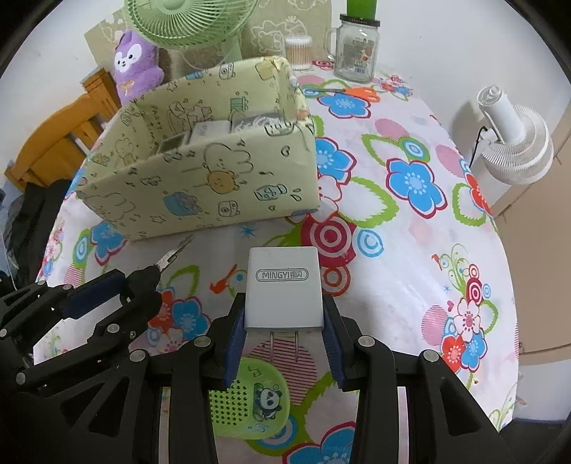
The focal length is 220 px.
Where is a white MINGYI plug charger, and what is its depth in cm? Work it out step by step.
Location: (284, 300)
Edges: (245, 304), (322, 304)
Size in the image = 322 − 245 = 77 px
Actual size ≈ 3.8 cm
Distance from the camera = focal length × actual size / size in the image = 220 × 3.8 / 77 = 10.9 cm
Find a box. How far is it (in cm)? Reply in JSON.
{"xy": [256, 173], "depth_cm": 13.8}
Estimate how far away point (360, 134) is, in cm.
24.9
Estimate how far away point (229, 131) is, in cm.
22.7
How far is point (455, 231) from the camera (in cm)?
18.6
